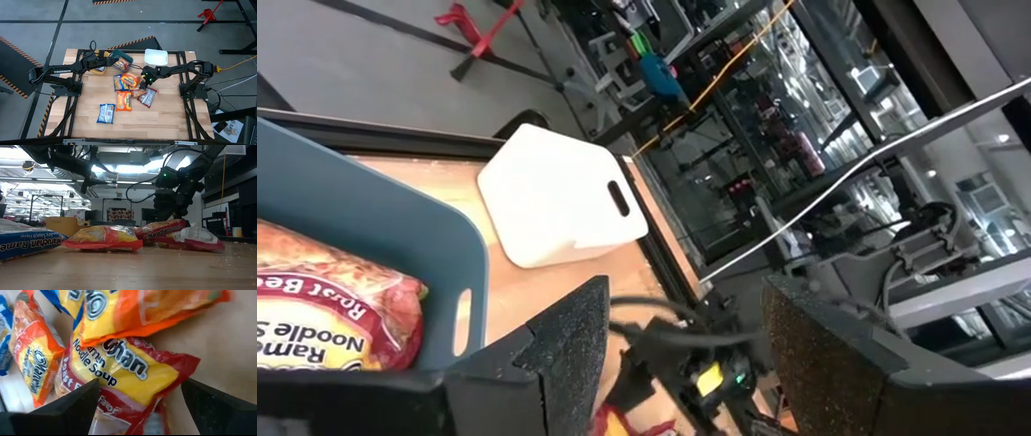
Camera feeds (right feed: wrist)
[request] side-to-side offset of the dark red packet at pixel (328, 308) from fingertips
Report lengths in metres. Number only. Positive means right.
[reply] -0.182
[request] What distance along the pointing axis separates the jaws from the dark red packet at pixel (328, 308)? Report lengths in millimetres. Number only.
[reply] 83
